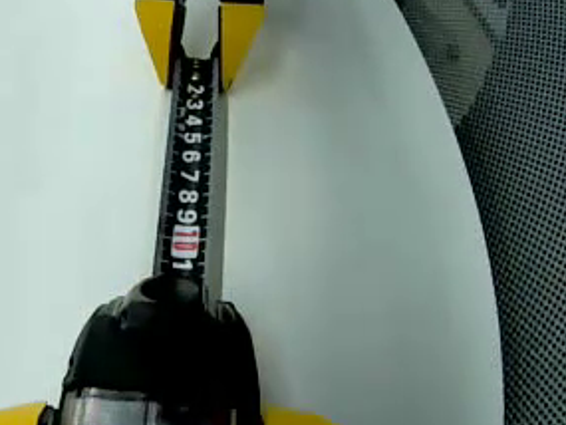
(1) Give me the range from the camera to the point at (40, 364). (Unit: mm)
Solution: 142 mm
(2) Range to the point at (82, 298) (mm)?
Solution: 159 mm
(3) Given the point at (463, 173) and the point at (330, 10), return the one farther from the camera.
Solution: the point at (330, 10)
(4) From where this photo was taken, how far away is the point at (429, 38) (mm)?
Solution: 303 mm
